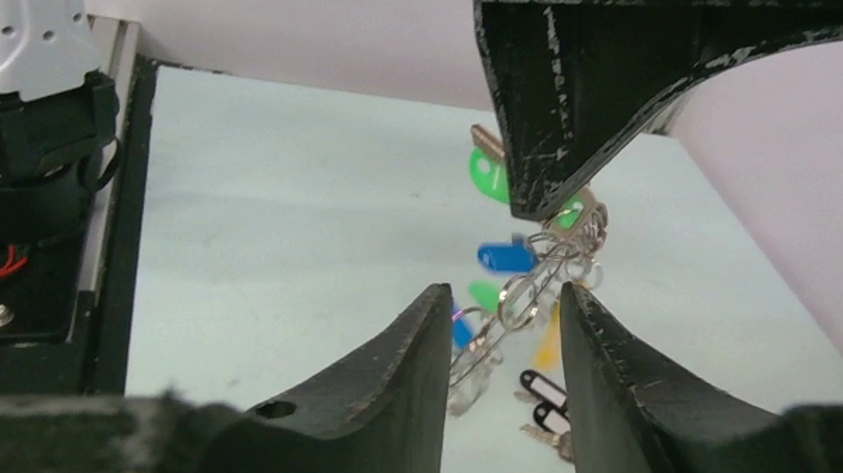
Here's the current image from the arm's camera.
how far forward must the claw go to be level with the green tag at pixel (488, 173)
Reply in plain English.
The green tag at pixel (488, 173) is 7.2 centimetres ahead.
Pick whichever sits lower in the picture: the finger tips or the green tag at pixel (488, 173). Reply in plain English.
The finger tips are lower in the picture.
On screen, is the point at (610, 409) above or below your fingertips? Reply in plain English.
In the image, the point at (610, 409) is below the fingertips.
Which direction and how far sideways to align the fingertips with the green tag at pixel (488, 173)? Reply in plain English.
That's 0.7 centimetres left.
